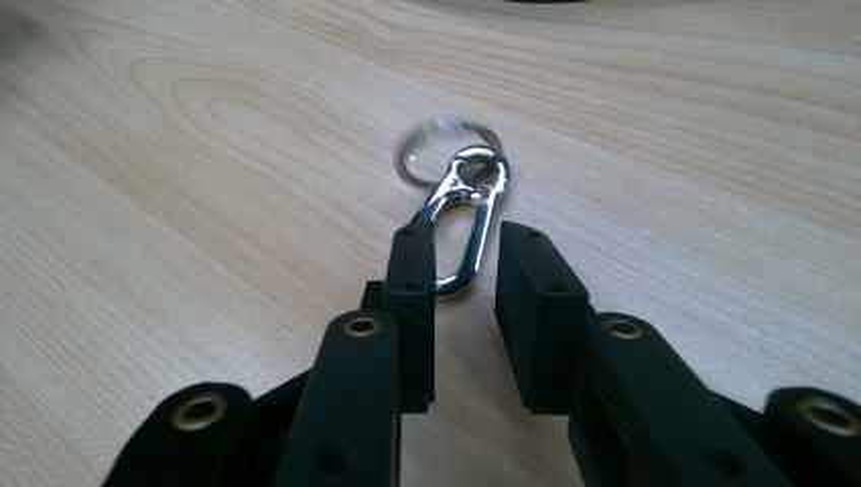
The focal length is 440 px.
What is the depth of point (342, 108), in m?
0.157
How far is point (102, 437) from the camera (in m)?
0.117
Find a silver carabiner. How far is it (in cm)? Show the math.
Position in the image: (476, 177)
Edges: (417, 214), (502, 192)
Apparent size = √((502 − 417)² + (214 − 192)²) = 88 px
Actual size ≈ 2.6 cm
Distance = focal length × actual size / apparent size = 440 × 2.6 / 88 = 13.0 cm
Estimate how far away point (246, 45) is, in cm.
17.9
